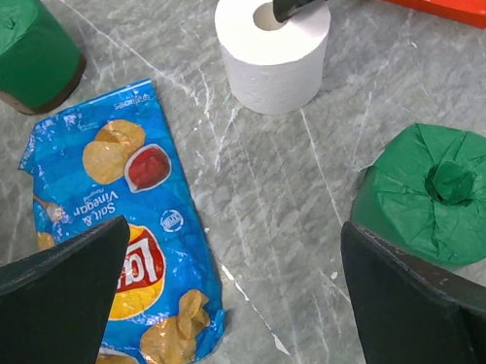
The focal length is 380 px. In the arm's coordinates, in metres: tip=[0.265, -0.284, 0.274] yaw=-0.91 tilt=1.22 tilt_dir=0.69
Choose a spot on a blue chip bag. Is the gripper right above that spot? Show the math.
Blue chip bag: at (100, 159)
Spot straight below the gripper: (262, 283)
Error right in the picture: about -0.181 m
Error up in the picture: about 0.133 m
Picture right, in the arm's axes = (cos(yaw), sin(yaw)) = (cos(-0.91), sin(-0.91)) = (0.614, -0.790)
Picture up, in the arm's axes = (-sin(yaw), cos(yaw)) = (0.790, 0.614)
Move = error right * picture right + error up * picture up = -0.181 * (0.614, -0.790) + 0.133 * (0.790, 0.614) = (-0.006, 0.225) m
Goal = tip + move = (0.265, -0.284) + (-0.006, 0.225) = (0.259, -0.059) m
Length of the move = sqrt((-0.006)^2 + 0.225^2) = 0.225 m
Lined up (within 0.02 m)? 0.225 >= 0.02, so no
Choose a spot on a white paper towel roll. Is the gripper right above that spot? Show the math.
White paper towel roll: at (273, 59)
Spot straight below the gripper: (262, 283)
Error right in the picture: about 0.017 m
Error up in the picture: about 0.192 m
Picture right, in the arm's axes = (cos(yaw), sin(yaw)) = (cos(-0.91), sin(-0.91)) = (0.614, -0.790)
Picture up, in the arm's axes = (-sin(yaw), cos(yaw)) = (0.790, 0.614)
Move = error right * picture right + error up * picture up = 0.017 * (0.614, -0.790) + 0.192 * (0.790, 0.614) = (0.162, 0.104) m
Goal = tip + move = (0.265, -0.284) + (0.162, 0.104) = (0.427, -0.180) m
Length of the move = sqrt(0.162^2 + 0.104^2) = 0.193 m
Lined up (within 0.02 m)? 0.193 >= 0.02, so no
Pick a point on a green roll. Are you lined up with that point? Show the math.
Green roll: at (439, 195)
Spot straight below the gripper: (262, 283)
Error right in the picture: about 0.154 m
Error up in the picture: about 0.064 m
Picture right, in the arm's axes = (cos(yaw), sin(yaw)) = (cos(-0.91), sin(-0.91)) = (0.614, -0.790)
Picture up, in the arm's axes = (-sin(yaw), cos(yaw)) = (0.790, 0.614)
Move = error right * picture right + error up * picture up = 0.154 * (0.614, -0.790) + 0.064 * (0.790, 0.614) = (0.145, -0.082) m
Goal = tip + move = (0.265, -0.284) + (0.145, -0.082) = (0.410, -0.366) m
Length of the move = sqrt(0.145^2 + (-0.082)^2) = 0.167 m
Lined up (within 0.02 m)? 0.167 >= 0.02, so no
